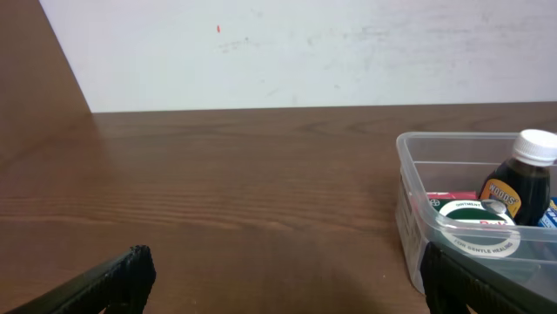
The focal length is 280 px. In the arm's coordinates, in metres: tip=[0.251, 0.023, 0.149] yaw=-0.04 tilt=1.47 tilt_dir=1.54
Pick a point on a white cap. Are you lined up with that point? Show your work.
White cap: pixel (534, 148)
Going straight down, the gripper lands: below the image
Gap right in the image ≈ 0.208 m
Gap up in the image ≈ 0.138 m
Image right, in the arm's axes = (cos(yaw), sin(yaw)) = (cos(-0.04), sin(-0.04)) = (0.999, -0.040)
Image up, in the arm's axes = (-sin(yaw), cos(yaw)) = (0.040, 0.999)
Move = gap right * image right + gap up * image up = 0.208 * (0.999, -0.040) + 0.138 * (0.040, 0.999) = (0.213, 0.130) m
Target = tip + move = (0.251, 0.023) + (0.213, 0.130) = (0.464, 0.153) m
Length of the move = sqrt(0.213^2 + 0.130^2) = 0.250 m
Lined up (within 0.02 m)? 0.250 >= 0.02, so no
